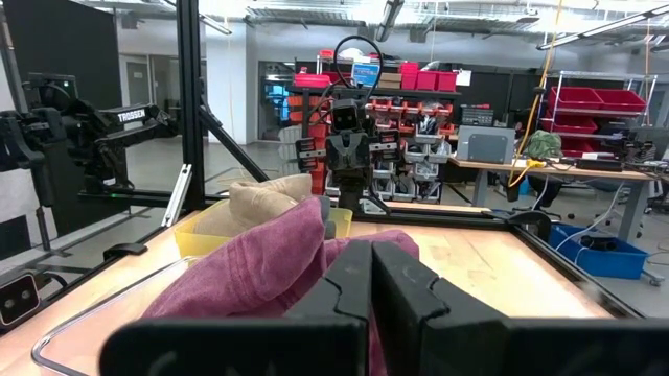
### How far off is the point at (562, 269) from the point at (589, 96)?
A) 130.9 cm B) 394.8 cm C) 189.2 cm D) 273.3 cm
B

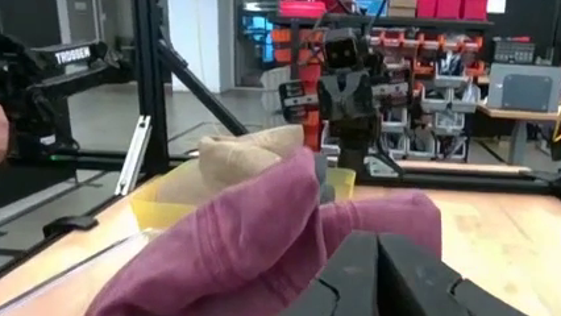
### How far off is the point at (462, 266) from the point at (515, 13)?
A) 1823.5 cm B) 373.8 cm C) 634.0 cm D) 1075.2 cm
B

